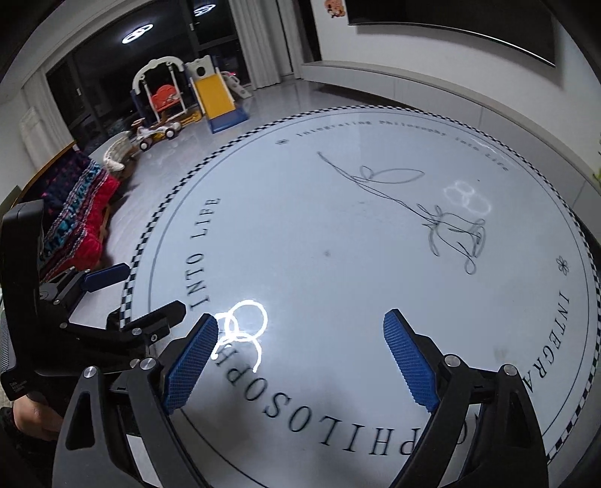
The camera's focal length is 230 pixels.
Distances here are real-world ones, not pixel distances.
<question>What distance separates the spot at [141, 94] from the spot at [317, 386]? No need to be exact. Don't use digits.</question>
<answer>three thousand two hundred ninety-one millimetres</answer>
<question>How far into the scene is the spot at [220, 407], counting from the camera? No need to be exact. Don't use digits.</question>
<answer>one hundred fifty-four millimetres</answer>
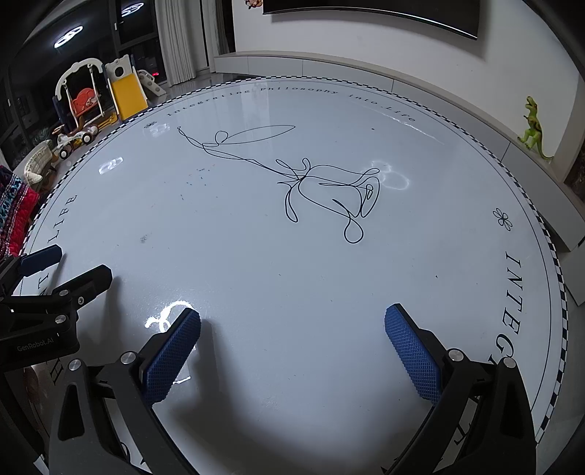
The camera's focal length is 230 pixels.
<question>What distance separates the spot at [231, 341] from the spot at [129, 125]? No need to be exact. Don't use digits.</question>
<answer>four hundred sixty-one millimetres</answer>
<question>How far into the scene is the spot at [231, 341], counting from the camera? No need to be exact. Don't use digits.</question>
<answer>one hundred three millimetres</answer>
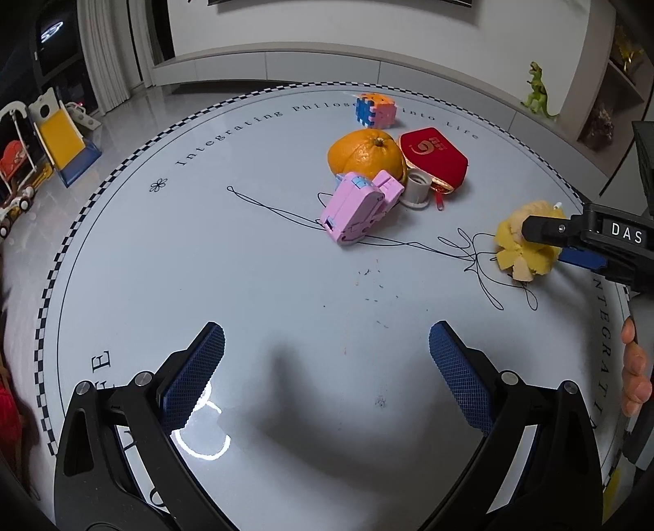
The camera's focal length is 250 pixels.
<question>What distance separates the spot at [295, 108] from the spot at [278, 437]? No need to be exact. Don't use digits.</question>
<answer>three hundred eighty-five millimetres</answer>
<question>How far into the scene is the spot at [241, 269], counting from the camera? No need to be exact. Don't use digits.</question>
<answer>one hundred sixty-nine millimetres</answer>
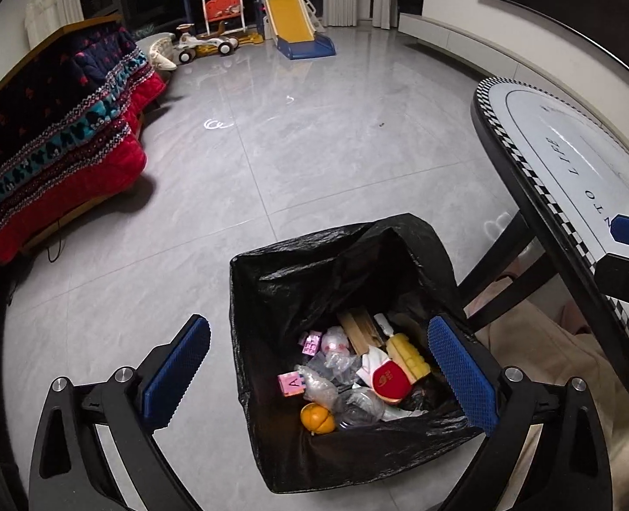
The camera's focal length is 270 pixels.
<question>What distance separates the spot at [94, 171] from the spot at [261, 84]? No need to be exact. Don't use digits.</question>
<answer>one thousand fifty-one millimetres</answer>
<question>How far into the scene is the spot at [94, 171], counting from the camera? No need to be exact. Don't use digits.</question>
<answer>five hundred seventy-nine millimetres</answer>
